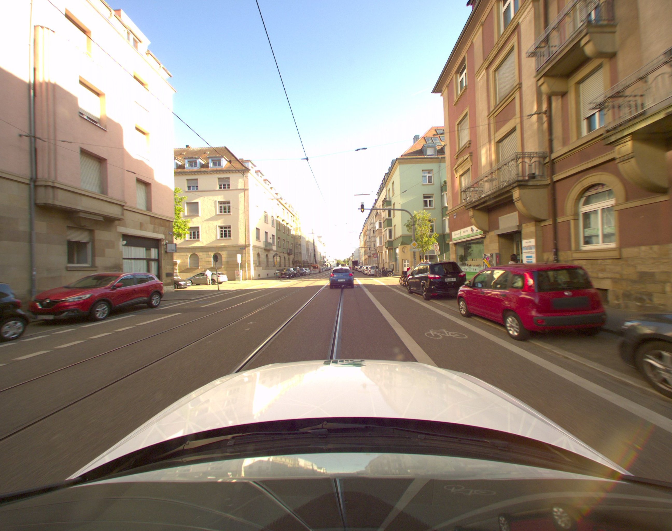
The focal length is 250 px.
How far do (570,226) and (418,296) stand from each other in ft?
20.7

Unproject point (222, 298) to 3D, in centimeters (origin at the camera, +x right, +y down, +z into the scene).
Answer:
(-654, 189, 1386)

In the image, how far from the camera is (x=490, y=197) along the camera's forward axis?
10.8 metres

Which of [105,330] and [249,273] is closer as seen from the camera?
[105,330]

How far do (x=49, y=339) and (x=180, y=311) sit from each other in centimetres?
368

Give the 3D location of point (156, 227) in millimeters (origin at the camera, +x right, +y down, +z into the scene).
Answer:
(-12300, -2404, 16772)

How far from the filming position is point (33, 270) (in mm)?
10075

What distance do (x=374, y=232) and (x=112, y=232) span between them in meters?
52.8

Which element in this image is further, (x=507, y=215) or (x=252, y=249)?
(x=252, y=249)

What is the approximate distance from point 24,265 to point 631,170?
1958 centimetres

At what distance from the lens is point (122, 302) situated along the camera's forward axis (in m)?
9.62

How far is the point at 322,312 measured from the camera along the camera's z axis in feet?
27.7

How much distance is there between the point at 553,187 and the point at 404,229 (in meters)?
24.1

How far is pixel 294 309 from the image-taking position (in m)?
9.11

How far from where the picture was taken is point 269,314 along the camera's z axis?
27.1 feet

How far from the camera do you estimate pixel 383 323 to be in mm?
6611

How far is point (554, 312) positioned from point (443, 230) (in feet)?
98.1

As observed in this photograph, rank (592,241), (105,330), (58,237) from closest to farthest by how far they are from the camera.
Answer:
(105,330) → (592,241) → (58,237)

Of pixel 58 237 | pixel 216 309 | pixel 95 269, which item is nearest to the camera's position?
pixel 216 309

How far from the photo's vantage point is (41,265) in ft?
34.1

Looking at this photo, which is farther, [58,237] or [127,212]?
[127,212]

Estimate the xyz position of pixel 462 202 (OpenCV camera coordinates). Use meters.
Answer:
(7.55, -3.74, 15.59)

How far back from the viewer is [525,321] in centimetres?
491
